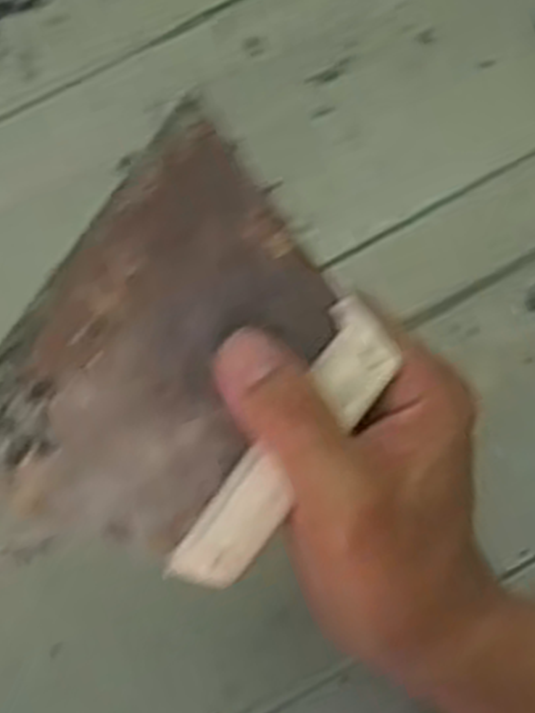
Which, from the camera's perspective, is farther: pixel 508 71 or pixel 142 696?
pixel 508 71

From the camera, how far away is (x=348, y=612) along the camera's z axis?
13.53 inches

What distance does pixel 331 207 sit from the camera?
0.525m

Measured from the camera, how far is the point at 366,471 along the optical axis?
340 millimetres

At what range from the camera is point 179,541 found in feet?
1.190

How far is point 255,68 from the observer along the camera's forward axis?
1.837 ft

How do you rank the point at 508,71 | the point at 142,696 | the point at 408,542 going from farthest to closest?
the point at 508,71 → the point at 142,696 → the point at 408,542

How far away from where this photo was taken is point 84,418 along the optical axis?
1.176ft

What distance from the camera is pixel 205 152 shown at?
0.343 meters

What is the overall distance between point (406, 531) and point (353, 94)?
0.884 feet

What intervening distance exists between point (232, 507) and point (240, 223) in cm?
8.7

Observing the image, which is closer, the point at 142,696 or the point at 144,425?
the point at 144,425

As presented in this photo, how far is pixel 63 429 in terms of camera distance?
359 millimetres

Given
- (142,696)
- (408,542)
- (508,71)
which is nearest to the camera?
(408,542)

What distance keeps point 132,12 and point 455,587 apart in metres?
0.362

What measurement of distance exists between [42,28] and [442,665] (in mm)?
393

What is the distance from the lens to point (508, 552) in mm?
467

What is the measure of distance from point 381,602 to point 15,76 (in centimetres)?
35.9

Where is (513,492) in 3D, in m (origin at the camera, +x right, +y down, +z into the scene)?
(0.103, 0.057, 0.474)

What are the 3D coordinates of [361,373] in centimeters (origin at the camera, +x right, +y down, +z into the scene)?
(2.9, 0.5, 35.1)

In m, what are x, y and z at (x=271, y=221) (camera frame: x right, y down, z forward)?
(0.001, -0.041, 0.349)

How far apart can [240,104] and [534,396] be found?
0.659 feet
